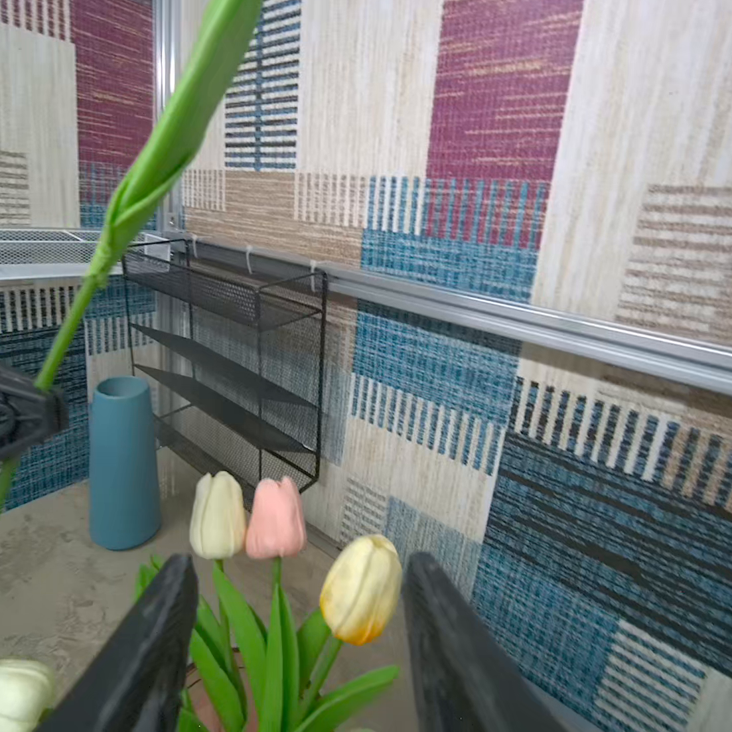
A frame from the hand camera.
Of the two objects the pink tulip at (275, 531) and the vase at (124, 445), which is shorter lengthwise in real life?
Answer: pink tulip
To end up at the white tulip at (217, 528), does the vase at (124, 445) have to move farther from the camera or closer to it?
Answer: closer
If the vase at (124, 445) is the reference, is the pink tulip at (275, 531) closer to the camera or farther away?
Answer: closer
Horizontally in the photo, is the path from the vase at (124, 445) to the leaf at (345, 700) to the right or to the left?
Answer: right
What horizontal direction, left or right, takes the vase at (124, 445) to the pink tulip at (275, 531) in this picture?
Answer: right
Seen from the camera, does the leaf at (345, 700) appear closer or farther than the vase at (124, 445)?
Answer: closer
